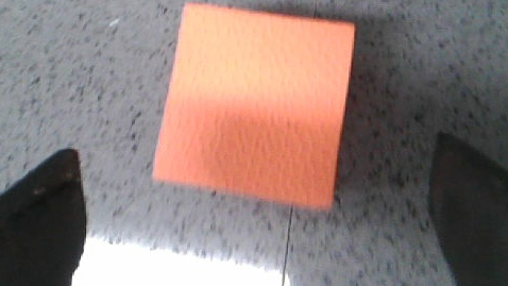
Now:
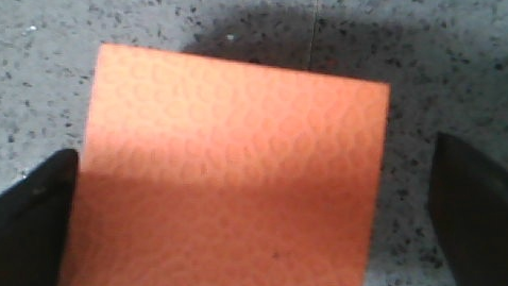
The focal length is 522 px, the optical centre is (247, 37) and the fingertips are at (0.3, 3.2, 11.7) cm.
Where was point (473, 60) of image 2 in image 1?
[422, 40]
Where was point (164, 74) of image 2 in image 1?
[222, 22]
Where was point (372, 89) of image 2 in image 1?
[344, 27]
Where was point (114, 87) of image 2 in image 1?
[192, 30]
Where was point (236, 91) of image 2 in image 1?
[265, 31]
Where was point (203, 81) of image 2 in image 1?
[245, 25]
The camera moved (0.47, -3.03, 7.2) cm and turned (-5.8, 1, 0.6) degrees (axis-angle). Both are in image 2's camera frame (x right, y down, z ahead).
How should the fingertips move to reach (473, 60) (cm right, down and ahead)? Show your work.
In image 1: (422, 40)
Lens distortion: small
Corrected for the turn = (422, 40) rotated by (5.8, -1, -0.6) degrees = (412, -15)
Parallax in y = -15 - 60 = -75 px
Pixels from centre = -15 - 37 = -52 px
Depth = (focal length × move down - pixels from centre × move ahead) / parallax = (522 × (-3.03) - (-52) × 7.2) / (-75) = (-1581.66 - (-374.4)) / (-75) = -1207.26 / (-75) = 16.1 cm
Right of the camera = (x - centre x) × depth / focal length = (473 - 247) × 16.1 / 522 = 7.0 cm
Down from the camera = (y - centre y) × depth / focal length = (60 - 37) × 16.1 / 522 = 0.7 cm
Offset = (right, down, depth) - fingertips = (7.0, 0.7, 16.1) - (0.3, 3.2, 11.7) = (6.7, -2.5, 4.4) cm
Would closing now pinch that exact spot? no
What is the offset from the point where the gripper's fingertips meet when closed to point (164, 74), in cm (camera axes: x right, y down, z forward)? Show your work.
In image 1: (222, 22)
Lens distortion: small
Corrected for the turn = (222, 22) rotated by (5.8, -1, -0.6) degrees = (212, -31)
Parallax in y = -31 - 74 = -105 px
Pixels from centre = -31 - 37 = -68 px
Depth = (focal length × move down - pixels from centre × move ahead) / parallax = (522 × (-3.03) - (-68) × 7.2) / (-105) = (-1581.66 - (-489.6)) / (-105) = -1092.06 / (-105) = 10.4 cm
Right of the camera = (x - centre x) × depth / focal length = (164 - 247) × 10.4 / 522 = -1.7 cm
Down from the camera = (y - centre y) × depth / focal length = (74 - 37) × 10.4 / 522 = 0.7 cm
Offset = (right, down, depth) - fingertips = (-1.7, 0.7, 10.4) - (0.3, 3.2, 11.7) = (-2.0, -2.5, -1.3) cm
Would closing now pinch that exact spot? no
